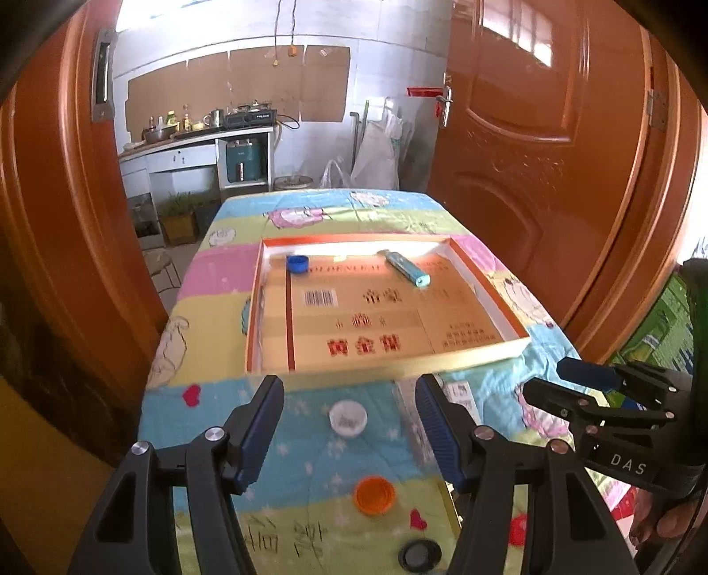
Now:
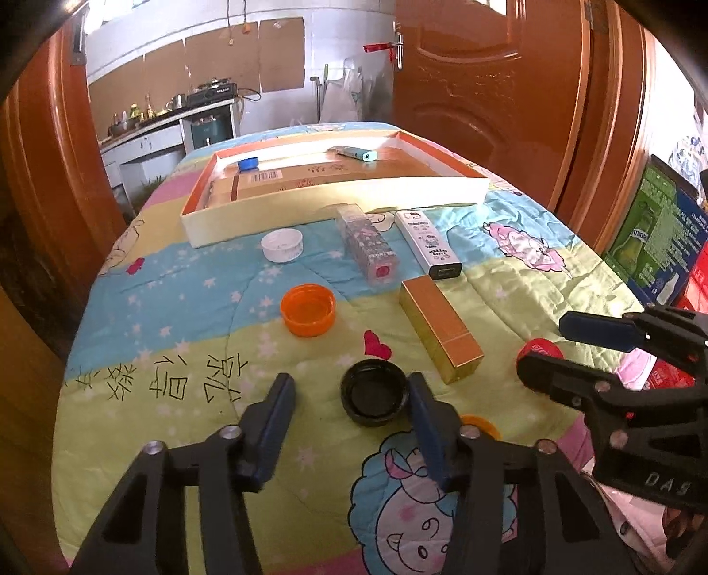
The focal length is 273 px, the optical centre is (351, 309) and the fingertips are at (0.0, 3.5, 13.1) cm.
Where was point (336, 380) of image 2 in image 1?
[390, 546]
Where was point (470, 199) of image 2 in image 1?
[509, 356]
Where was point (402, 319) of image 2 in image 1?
[438, 500]
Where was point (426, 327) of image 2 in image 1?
[454, 516]
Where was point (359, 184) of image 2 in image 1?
[421, 362]
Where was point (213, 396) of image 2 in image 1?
[302, 552]
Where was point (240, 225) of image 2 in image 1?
[305, 386]
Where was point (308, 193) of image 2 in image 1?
[373, 371]
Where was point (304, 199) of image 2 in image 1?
[368, 374]
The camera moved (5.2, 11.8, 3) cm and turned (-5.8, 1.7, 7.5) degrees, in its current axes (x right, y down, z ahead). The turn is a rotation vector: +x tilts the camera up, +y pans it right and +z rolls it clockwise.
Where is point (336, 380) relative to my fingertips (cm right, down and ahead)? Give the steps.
In image 1: (390, 546)
Lens distortion: too large to triangulate
Depth ≈ 12.9 cm
Right of the camera ≈ -0.8 cm
Down from the camera ≈ 3.5 cm
Offset = (right, down, depth) - fingertips = (-0.8, 3.5, 12.9) - (0.0, 3.5, 13.1) = (-0.8, 0.0, -0.2) cm
Would closing now pinch that exact spot? yes
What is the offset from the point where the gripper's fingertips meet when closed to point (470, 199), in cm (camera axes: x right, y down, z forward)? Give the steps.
In image 1: (509, 356)
Lens distortion: too large to triangulate
Depth ≈ 25.3 cm
Right of the camera ≈ 12.6 cm
Down from the camera ≈ -11.7 cm
Offset = (right, down, depth) - fingertips = (12.6, -11.7, 25.3) - (0.0, 3.5, 13.1) = (12.6, -15.2, 12.2) cm
Would closing now pinch that exact spot? no
